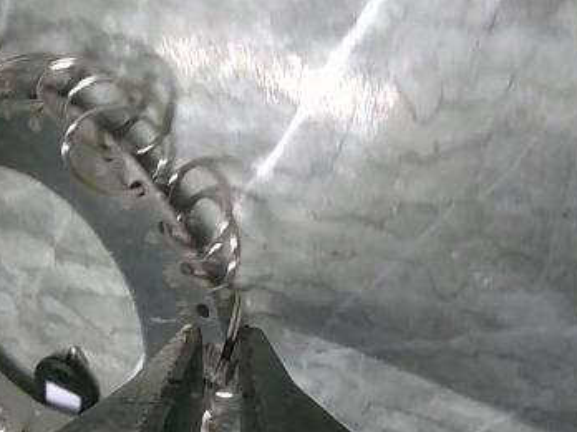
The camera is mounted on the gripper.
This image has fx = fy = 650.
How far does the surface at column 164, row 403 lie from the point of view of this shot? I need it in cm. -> Around 9.5 cm
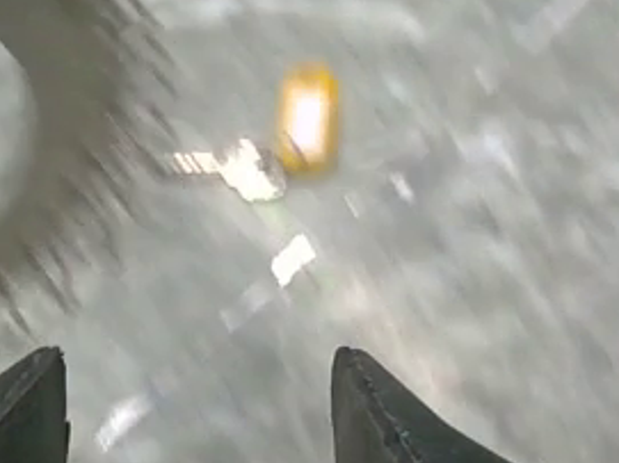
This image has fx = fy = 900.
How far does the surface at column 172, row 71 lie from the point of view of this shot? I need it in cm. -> Around 39.0 cm
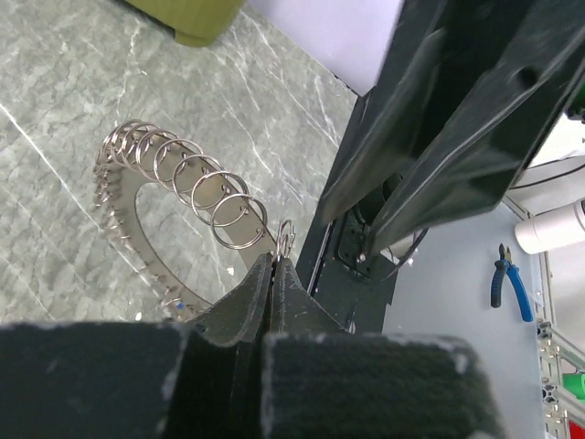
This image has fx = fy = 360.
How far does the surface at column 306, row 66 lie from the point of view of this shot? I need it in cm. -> Around 61.3 cm
